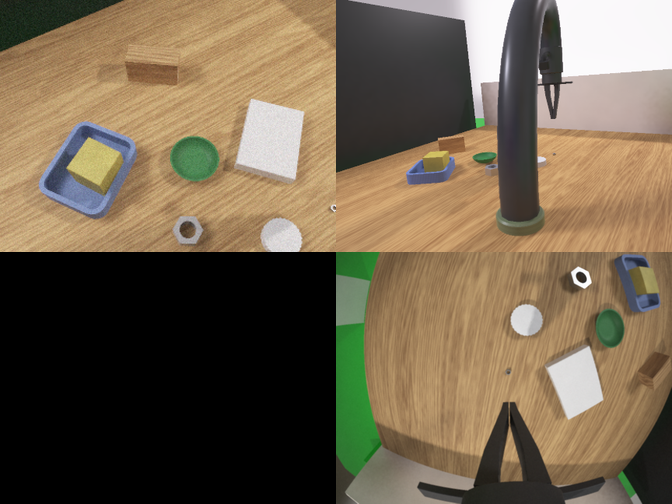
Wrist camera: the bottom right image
depth reading for the tray at (630, 285):
0.193 m
depth reading for the nut at (509, 370):
0.279 m
depth reading for the box at (575, 380):
0.266 m
depth reading for the block at (654, 370):
0.230 m
